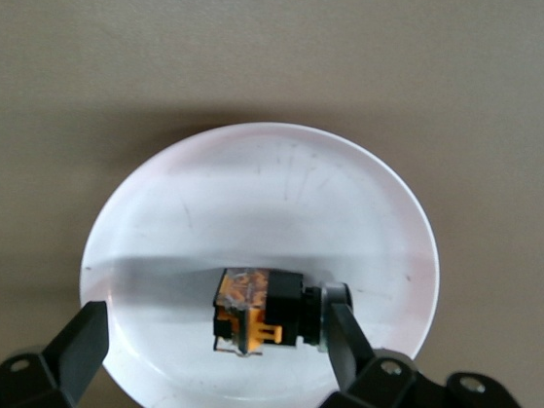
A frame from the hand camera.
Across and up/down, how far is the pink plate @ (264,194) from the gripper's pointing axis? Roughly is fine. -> 0.02 metres right, then 0.05 metres up
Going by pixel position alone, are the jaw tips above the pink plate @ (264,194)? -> nope
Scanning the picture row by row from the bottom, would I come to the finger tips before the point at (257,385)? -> nope
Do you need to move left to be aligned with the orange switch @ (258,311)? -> nope
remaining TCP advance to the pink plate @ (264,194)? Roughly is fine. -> 0.04 metres
